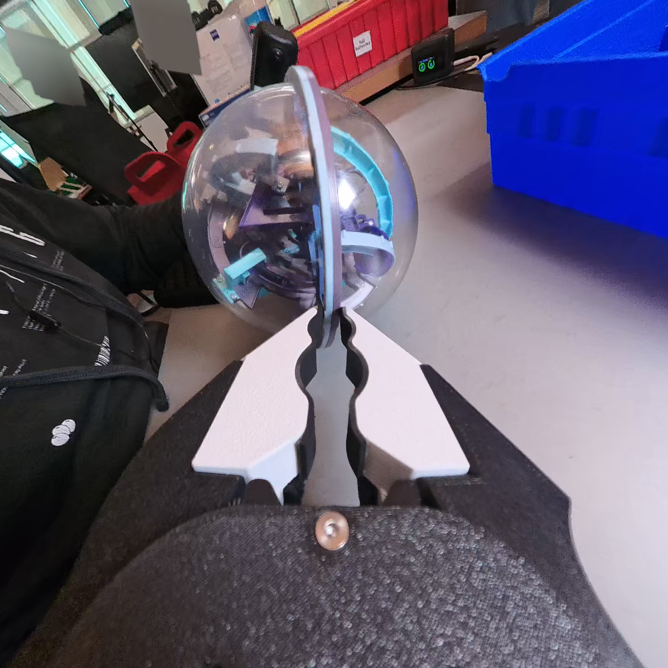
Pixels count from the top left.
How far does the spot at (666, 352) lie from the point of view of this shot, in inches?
5.9

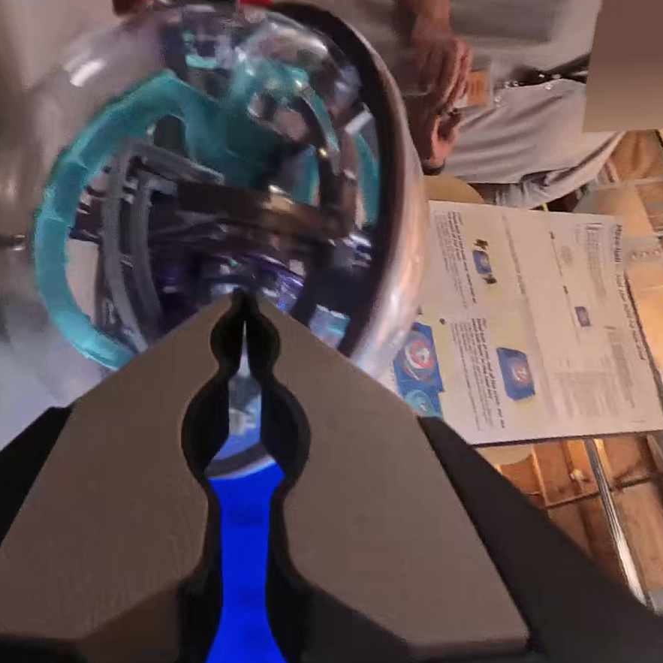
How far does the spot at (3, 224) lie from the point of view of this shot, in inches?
6.7

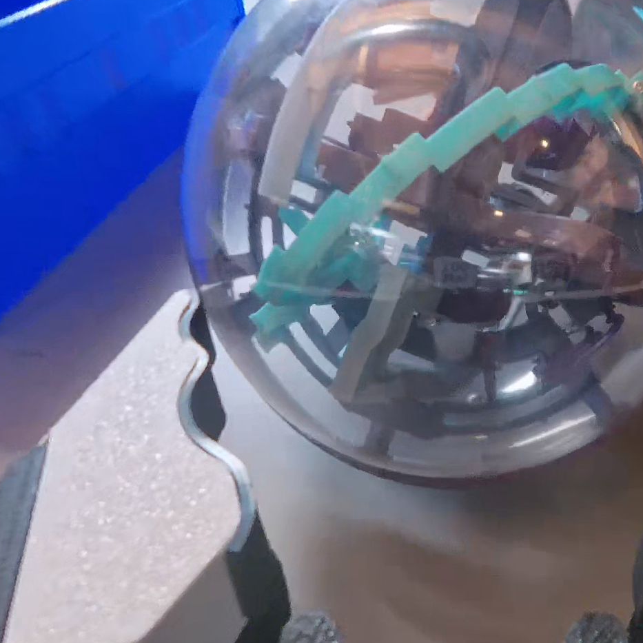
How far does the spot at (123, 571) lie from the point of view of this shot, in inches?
2.9

